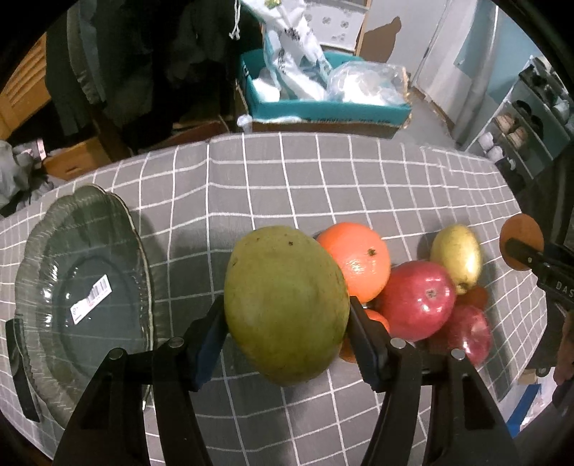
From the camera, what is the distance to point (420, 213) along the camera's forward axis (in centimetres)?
24.1

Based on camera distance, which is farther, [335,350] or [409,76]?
[409,76]

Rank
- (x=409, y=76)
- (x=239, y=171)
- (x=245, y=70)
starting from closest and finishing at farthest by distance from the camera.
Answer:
1. (x=239, y=171)
2. (x=245, y=70)
3. (x=409, y=76)

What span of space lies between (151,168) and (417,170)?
0.331 m

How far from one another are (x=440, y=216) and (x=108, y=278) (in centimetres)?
40.4

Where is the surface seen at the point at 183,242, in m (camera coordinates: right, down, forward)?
(-0.087, 0.001, 0.174)

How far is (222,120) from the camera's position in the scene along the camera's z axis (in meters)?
0.547

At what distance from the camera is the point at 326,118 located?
0.360 meters

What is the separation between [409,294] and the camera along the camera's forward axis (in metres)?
0.144

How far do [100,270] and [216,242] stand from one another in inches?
5.45

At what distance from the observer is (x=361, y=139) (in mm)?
236

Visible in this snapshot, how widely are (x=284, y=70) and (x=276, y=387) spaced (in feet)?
1.588

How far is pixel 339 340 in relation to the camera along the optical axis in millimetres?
87

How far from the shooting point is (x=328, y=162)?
23.2cm

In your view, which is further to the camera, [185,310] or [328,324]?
[185,310]

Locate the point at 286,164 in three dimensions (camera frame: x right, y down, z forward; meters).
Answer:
(0.001, -0.082, 0.223)

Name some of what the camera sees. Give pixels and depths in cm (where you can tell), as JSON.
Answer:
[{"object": "teal box", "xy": [323, 108], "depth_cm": 33.6}, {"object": "large green mango", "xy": [285, 305], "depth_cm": 7.8}, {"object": "glass plate", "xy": [47, 272]}, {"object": "yellow mango", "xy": [457, 258], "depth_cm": 16.3}, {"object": "red apple", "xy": [418, 299], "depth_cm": 14.0}]

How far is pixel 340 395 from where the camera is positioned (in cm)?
14.6
